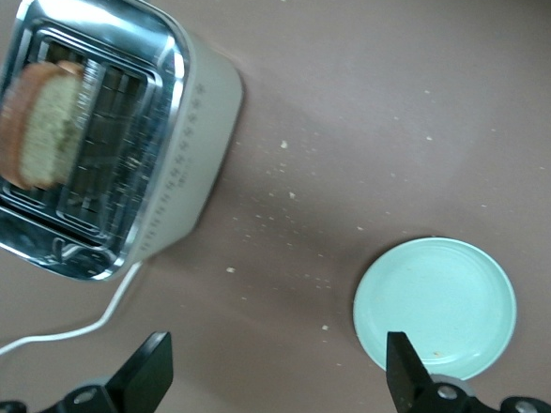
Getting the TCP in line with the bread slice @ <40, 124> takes 188 mm left and 111 mm up.
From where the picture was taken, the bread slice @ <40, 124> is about 273 mm away.
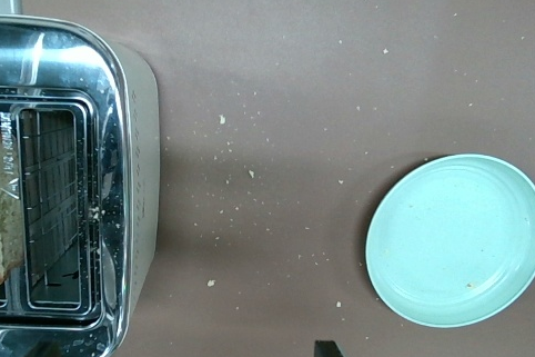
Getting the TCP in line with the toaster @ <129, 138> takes 46 mm left and 83 mm up.
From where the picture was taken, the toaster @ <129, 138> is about 283 mm away.
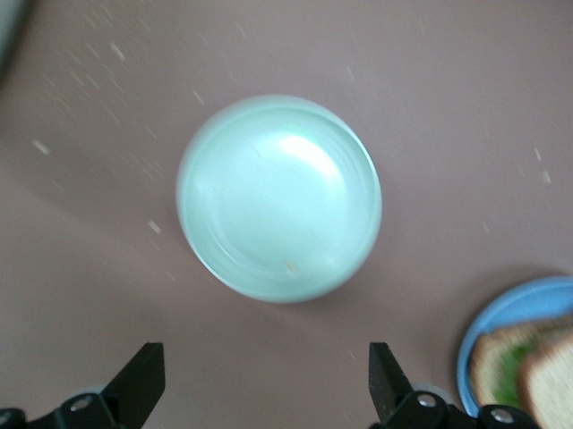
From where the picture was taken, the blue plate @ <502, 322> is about 361 mm away.
